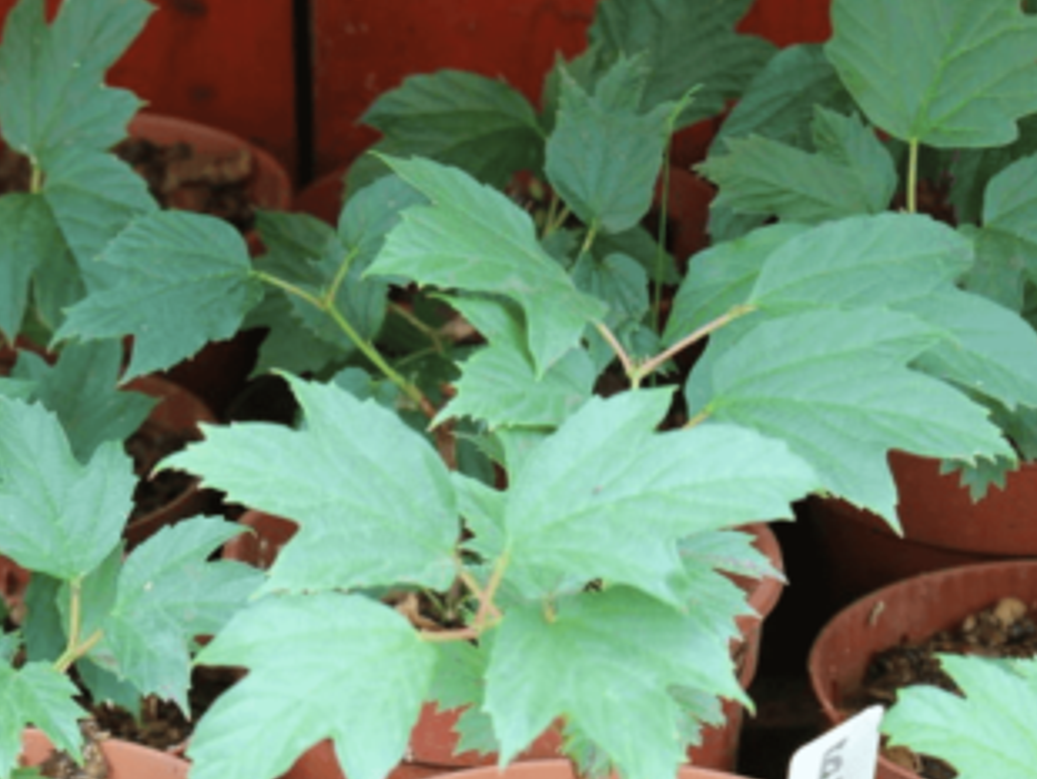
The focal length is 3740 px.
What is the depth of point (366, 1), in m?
1.132
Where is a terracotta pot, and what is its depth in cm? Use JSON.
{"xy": [436, 723], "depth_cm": 87.1}
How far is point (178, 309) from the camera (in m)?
0.886
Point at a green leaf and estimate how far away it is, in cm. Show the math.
Pixel: (841, 399)
Edges: (700, 362), (1005, 442)
Size in the image = sqrt((1005 - 700)^2 + (442 - 362)^2) = 315 px
Physical size ≈ 6.3 cm
Depth = focal length * physical size / size in the image = 3740 * 6.3 / 315 = 74.8 cm
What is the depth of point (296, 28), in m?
1.149
